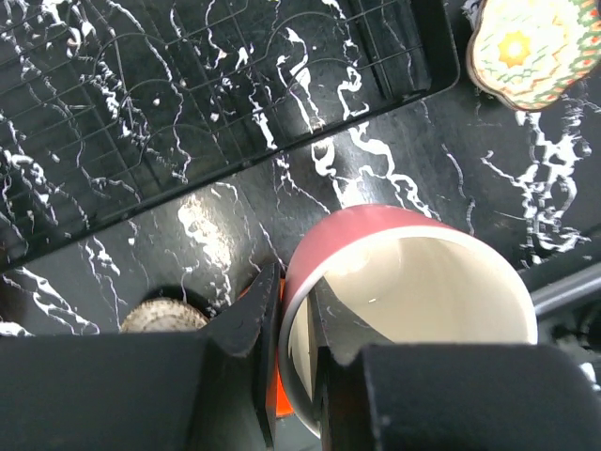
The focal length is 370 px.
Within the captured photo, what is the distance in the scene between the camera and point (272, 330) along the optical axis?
100 millimetres

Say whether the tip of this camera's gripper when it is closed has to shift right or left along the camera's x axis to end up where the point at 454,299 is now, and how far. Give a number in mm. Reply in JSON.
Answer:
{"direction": "right", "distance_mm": 66}

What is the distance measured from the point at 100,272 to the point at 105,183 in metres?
0.085

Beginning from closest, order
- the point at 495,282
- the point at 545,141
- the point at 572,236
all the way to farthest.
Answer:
the point at 495,282
the point at 545,141
the point at 572,236

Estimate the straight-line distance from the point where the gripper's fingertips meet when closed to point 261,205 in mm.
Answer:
187

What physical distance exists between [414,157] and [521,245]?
0.138 meters

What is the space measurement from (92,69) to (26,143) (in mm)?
87

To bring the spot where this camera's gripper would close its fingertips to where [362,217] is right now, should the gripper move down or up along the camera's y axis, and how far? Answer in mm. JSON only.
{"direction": "up", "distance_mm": 23}

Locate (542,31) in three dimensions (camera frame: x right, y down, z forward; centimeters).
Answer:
(19.0, -15.6, 28.7)

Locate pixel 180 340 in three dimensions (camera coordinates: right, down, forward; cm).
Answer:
(-1.3, 1.2, 3.8)

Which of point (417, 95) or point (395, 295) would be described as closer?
point (395, 295)

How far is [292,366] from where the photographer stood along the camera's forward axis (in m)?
0.121

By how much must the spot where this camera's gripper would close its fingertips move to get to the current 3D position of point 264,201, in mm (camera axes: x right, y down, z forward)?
(-32, -44, 178)

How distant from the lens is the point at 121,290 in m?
0.347

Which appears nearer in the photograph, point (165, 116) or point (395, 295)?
point (395, 295)

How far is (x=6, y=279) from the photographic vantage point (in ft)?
1.116

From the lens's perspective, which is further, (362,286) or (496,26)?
(496,26)

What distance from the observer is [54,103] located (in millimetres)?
300

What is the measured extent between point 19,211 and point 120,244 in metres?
0.092

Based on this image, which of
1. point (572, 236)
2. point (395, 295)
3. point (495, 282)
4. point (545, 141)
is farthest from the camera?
point (572, 236)

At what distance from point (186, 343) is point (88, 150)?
0.331m

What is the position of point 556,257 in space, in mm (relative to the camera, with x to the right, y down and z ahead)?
(247, 28, 352)

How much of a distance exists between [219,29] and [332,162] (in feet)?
0.460

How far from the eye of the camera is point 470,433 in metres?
0.029

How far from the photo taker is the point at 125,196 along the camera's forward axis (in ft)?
1.059

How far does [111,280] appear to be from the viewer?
0.344 m

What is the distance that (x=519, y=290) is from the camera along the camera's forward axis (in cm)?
11.2
